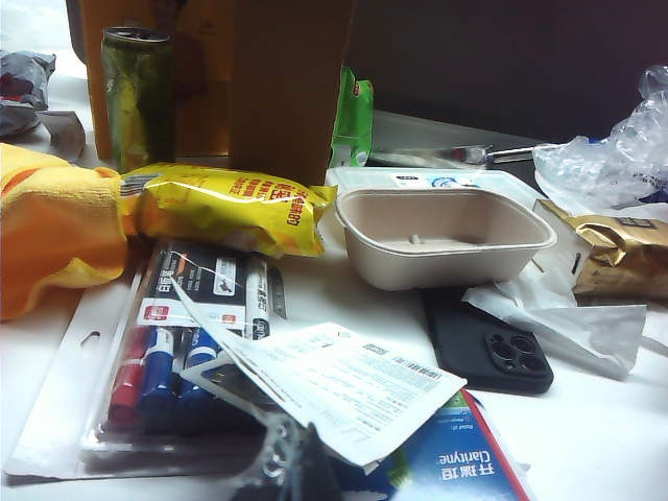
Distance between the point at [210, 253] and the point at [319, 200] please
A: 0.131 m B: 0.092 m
B
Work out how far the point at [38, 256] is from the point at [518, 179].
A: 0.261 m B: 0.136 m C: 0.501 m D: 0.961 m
C
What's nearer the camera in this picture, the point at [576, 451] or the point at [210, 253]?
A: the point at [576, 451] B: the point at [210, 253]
A
